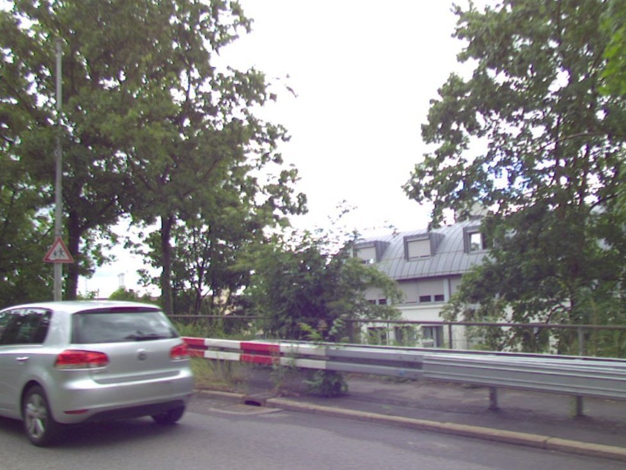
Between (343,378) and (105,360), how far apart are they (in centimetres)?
395

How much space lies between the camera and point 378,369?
8.22 m

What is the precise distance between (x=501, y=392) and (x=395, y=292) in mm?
4152

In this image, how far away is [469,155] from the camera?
794 inches

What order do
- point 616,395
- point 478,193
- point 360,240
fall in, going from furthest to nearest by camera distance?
point 478,193
point 360,240
point 616,395

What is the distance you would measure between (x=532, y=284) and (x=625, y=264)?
470 cm

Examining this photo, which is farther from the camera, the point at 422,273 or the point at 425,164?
the point at 422,273

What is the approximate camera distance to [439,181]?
20933mm

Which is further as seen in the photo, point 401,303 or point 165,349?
point 401,303

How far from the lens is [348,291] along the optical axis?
37.6ft

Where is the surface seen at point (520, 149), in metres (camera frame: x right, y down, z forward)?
(6.10, -2.41, 18.91)

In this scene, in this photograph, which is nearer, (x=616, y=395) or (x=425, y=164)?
(x=616, y=395)

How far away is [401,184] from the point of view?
2062 centimetres

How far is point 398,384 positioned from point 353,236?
305 cm

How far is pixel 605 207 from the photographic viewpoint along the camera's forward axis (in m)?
19.4

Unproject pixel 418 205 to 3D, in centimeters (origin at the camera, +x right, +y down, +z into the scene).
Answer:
(343, -91, 2072)

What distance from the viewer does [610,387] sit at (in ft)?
20.2

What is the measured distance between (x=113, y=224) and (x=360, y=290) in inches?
619

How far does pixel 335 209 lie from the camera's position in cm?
1189

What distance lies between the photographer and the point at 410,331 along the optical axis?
1247 cm

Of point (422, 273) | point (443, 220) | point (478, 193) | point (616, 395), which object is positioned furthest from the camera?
point (422, 273)

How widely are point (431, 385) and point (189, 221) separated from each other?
10043 mm

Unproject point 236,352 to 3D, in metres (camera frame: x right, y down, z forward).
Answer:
(-0.75, 1.11, 6.21)
